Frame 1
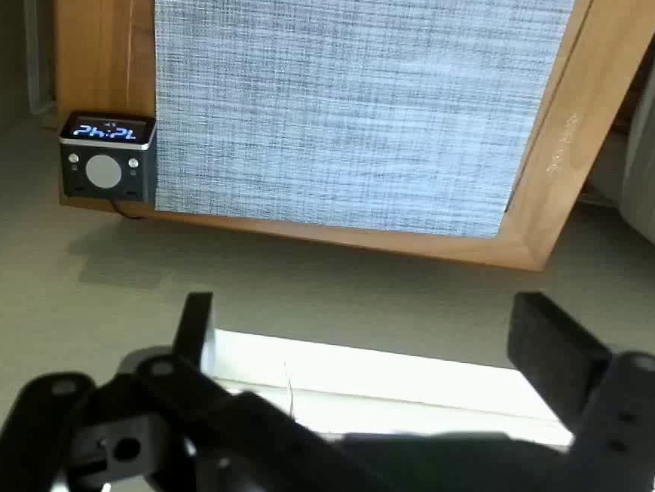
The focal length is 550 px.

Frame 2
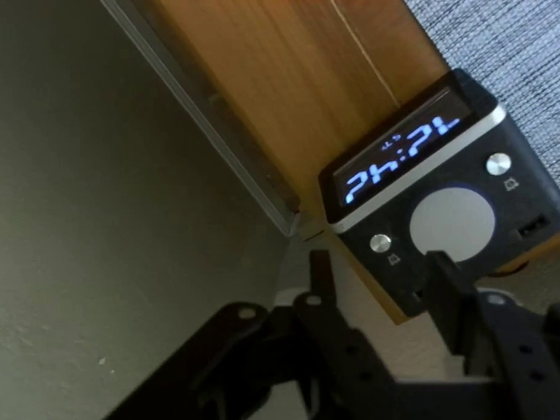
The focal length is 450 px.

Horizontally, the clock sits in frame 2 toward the right.
